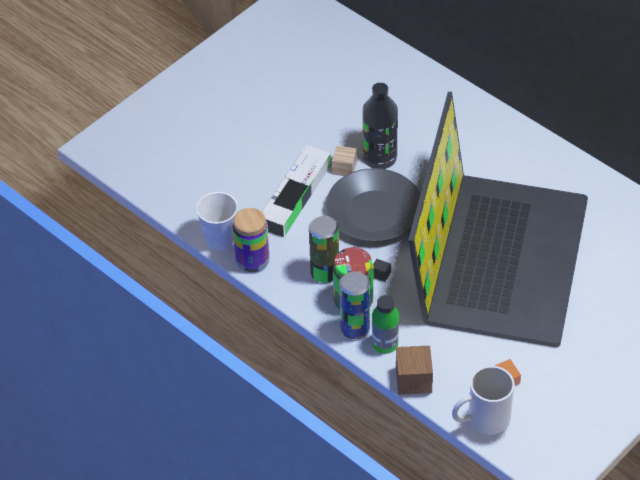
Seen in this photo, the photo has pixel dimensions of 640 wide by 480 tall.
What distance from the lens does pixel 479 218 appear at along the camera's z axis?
11.093 feet

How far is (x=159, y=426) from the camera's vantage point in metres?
2.949

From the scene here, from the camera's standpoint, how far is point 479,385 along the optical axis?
10.133 ft

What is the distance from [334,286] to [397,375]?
207 millimetres

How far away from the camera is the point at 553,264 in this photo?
3.307 m

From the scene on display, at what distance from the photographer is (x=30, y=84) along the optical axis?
467.4cm

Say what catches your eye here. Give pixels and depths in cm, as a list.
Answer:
- can (354, 305): 314.3 cm
- jar (251, 240): 325.0 cm

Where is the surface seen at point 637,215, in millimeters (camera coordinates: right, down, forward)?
(591, -46, 3393)

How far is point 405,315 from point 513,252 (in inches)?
9.46

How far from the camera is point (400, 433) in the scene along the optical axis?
396.2 centimetres

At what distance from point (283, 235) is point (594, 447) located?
70.8 centimetres

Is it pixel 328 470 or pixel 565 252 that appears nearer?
pixel 328 470

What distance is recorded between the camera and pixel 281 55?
3686 mm

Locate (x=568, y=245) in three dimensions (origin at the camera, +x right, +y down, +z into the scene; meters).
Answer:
(0.454, 0.010, 3.335)

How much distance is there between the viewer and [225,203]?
334.4 centimetres

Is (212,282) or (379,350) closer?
(379,350)

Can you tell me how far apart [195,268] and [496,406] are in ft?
4.572

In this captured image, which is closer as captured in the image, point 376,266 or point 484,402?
point 484,402
